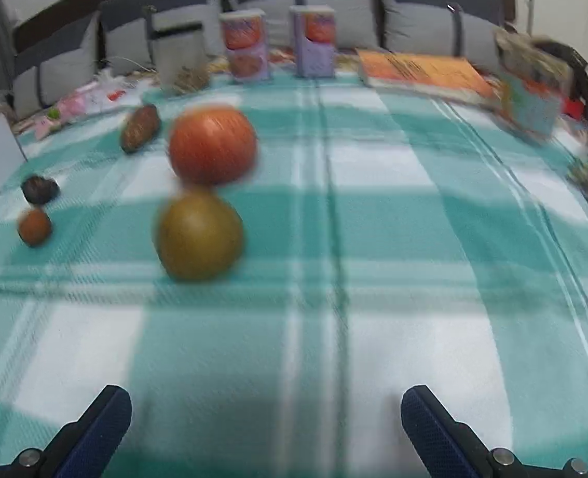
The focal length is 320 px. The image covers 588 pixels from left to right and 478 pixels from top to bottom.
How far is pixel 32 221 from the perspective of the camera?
0.191 m

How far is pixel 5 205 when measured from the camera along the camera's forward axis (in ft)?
0.894

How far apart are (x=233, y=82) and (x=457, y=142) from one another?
0.332 meters

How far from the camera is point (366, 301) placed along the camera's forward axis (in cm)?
15.2

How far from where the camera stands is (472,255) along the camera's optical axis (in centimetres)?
17.3

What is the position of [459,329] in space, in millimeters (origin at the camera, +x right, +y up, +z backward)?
(82, -41, -137)

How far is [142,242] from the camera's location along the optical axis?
0.192 metres

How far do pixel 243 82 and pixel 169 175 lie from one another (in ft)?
0.865

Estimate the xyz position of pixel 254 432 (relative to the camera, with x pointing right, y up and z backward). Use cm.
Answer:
(-1.5, -7.5, -10.7)

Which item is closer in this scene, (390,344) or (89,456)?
(89,456)

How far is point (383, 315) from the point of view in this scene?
5.73 inches

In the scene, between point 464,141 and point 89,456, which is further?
point 464,141

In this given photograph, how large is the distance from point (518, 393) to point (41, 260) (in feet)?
1.031

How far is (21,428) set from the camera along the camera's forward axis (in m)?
0.097

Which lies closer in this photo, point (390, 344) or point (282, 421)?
point (282, 421)

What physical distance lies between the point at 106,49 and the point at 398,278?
1529 mm

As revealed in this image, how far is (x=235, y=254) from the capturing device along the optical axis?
0.529 feet

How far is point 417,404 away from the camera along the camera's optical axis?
0.300 ft

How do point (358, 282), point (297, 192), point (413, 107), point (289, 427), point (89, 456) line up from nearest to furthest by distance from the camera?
point (89, 456), point (289, 427), point (358, 282), point (297, 192), point (413, 107)

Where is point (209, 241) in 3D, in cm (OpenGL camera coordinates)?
(-3.9, -0.1, -14.7)

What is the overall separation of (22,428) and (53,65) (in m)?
1.620

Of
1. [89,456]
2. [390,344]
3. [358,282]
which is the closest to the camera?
[89,456]

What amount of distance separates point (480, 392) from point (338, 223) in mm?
125
